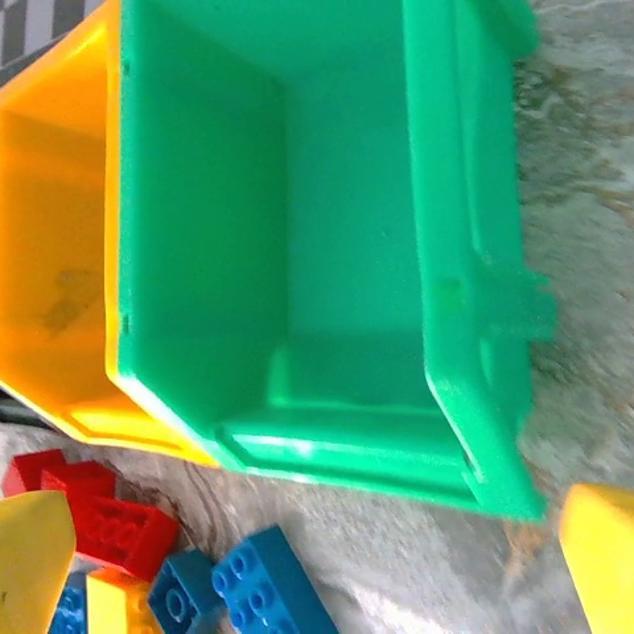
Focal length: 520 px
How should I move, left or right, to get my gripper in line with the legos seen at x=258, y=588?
left
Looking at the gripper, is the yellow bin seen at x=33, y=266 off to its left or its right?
left
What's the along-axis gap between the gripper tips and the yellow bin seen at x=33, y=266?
17cm
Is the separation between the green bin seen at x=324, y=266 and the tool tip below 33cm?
yes
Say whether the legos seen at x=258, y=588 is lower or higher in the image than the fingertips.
lower
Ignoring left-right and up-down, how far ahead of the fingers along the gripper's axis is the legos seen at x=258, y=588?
7cm
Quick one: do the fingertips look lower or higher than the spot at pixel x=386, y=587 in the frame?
higher
